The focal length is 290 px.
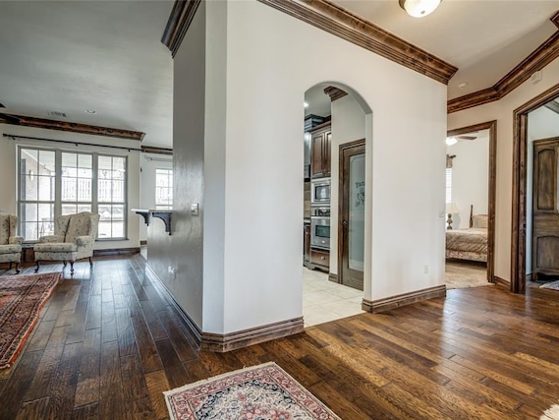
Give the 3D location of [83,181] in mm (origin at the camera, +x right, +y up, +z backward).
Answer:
(-4556, 666, -6966)

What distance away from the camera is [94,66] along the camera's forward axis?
13.4 ft

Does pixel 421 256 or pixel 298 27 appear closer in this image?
pixel 298 27

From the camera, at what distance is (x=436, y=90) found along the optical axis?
383 centimetres

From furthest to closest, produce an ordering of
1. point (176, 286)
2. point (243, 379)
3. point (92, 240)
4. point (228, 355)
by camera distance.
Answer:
1. point (92, 240)
2. point (176, 286)
3. point (228, 355)
4. point (243, 379)

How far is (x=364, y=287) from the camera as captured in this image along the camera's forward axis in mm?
3305

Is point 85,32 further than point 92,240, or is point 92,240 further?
point 92,240

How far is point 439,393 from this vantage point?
1767mm

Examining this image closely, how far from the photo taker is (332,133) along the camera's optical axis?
4.55 m

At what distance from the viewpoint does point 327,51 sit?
2.89m

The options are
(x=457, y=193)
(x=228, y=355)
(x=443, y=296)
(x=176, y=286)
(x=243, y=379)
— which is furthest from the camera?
(x=457, y=193)

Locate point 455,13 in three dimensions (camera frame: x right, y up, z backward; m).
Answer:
(1.72, 1.92, -2.84)

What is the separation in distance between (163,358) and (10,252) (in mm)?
4639

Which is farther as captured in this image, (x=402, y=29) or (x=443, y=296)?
(x=443, y=296)

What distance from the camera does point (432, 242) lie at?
12.4 feet

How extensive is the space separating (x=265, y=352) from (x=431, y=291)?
98.9 inches

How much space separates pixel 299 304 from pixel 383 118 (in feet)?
7.31

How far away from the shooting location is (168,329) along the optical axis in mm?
2747

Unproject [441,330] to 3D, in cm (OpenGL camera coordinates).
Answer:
(152, -113, -271)

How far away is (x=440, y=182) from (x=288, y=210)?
240 cm

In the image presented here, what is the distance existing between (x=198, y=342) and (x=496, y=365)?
7.38ft

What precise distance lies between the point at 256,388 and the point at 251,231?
3.71 ft

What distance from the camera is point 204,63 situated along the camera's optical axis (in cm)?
238
